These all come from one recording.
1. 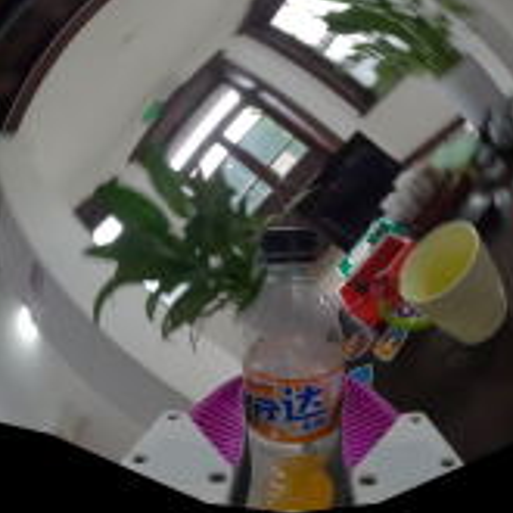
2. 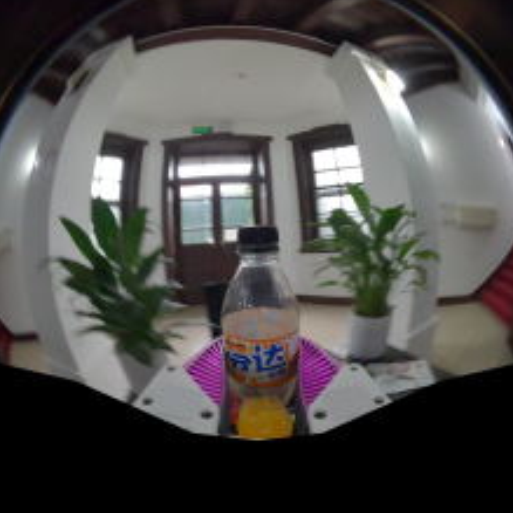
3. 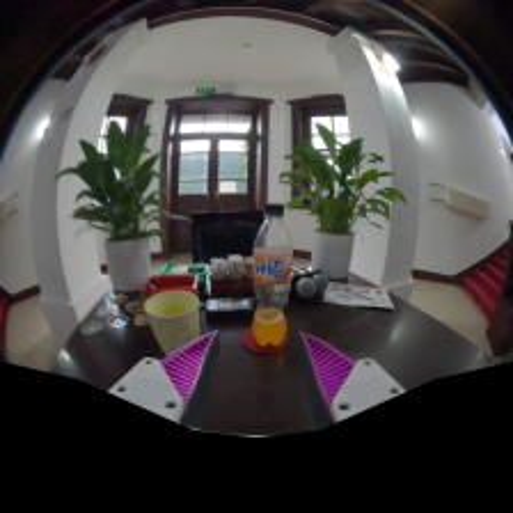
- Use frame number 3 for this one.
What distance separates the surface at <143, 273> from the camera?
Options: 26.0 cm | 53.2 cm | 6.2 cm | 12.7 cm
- 53.2 cm
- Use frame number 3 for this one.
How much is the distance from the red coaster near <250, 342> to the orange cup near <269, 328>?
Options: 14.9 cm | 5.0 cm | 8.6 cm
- 5.0 cm
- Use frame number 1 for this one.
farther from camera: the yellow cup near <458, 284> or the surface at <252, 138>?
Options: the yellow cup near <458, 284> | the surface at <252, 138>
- the surface at <252, 138>
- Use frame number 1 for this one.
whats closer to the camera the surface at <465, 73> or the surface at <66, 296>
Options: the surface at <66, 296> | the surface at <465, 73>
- the surface at <465, 73>
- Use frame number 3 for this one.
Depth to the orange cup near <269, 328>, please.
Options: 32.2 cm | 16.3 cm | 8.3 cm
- 32.2 cm
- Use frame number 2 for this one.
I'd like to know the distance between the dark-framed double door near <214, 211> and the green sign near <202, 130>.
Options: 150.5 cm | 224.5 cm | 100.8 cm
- 150.5 cm
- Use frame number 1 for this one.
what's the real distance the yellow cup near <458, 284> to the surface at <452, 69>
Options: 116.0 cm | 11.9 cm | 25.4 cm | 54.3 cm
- 54.3 cm
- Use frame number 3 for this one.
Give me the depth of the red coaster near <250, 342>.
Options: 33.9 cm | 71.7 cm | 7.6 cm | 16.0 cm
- 33.9 cm
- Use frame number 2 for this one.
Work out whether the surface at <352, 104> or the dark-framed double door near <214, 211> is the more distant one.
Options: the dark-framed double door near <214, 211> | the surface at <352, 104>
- the dark-framed double door near <214, 211>
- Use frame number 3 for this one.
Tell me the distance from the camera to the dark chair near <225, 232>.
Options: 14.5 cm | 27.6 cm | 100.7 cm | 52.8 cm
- 100.7 cm
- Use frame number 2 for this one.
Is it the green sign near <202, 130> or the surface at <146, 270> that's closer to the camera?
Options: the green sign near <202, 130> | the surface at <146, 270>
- the surface at <146, 270>
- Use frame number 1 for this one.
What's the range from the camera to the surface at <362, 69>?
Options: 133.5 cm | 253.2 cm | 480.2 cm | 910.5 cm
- 253.2 cm
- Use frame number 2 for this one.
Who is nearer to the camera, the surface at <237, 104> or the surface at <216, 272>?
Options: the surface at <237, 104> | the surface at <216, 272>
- the surface at <237, 104>
